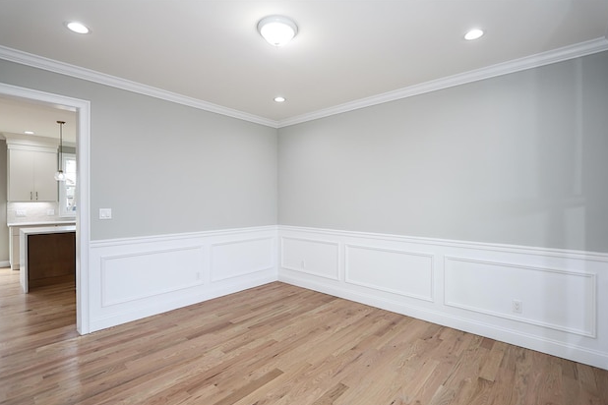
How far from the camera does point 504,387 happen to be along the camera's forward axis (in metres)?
2.22

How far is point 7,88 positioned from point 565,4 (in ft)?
14.8

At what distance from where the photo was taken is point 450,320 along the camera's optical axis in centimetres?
329

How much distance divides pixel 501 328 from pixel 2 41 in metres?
5.22

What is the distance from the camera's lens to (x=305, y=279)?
4.77 meters

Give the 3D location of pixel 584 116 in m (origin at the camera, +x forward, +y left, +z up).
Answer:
(2.57, -2.42, 0.74)

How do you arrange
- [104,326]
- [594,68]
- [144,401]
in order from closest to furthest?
[144,401] < [594,68] < [104,326]

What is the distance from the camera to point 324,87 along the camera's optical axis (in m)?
3.60

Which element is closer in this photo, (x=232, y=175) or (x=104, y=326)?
(x=104, y=326)

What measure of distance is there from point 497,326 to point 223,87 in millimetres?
3964

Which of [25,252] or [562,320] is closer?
[562,320]

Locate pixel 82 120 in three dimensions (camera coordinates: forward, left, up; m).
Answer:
(3.13, 2.31, 0.85)

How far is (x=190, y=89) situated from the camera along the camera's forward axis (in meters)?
3.66

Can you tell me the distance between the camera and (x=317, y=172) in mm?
4608

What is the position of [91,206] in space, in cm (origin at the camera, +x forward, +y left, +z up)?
(318, 225, -5)

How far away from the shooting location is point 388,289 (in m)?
3.80

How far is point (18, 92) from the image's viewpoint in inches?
109

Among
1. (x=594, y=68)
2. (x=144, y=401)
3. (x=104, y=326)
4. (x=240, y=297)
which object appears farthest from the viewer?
(x=240, y=297)

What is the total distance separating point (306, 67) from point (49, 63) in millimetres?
2469

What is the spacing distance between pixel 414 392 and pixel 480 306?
1.41m

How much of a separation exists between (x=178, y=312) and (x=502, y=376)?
344 centimetres

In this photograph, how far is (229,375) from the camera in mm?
2399
